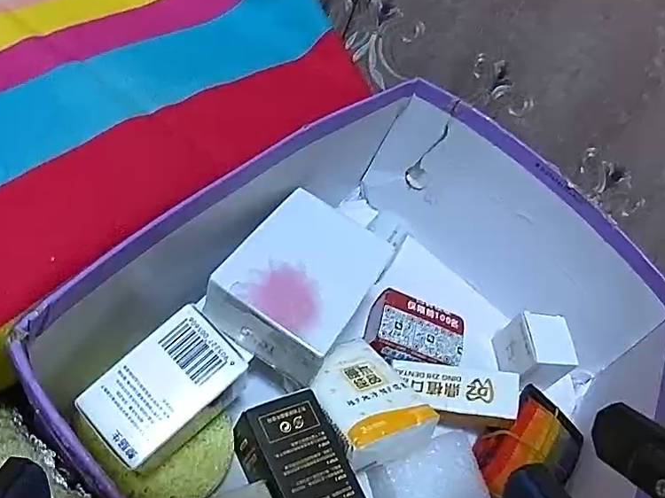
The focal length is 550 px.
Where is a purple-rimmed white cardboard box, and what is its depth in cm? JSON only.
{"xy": [493, 209], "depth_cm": 36.4}
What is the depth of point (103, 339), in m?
0.23
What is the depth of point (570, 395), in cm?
36.8
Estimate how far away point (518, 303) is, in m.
0.39
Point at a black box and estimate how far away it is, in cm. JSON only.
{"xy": [285, 441], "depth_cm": 25.5}
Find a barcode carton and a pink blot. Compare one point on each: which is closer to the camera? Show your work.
Barcode carton: at (173, 381), depth ~ 22.6 cm
Pink blot: at (285, 293), depth ~ 26.3 cm
Depths: 22.6 < 26.3
Closer to the camera: barcode carton
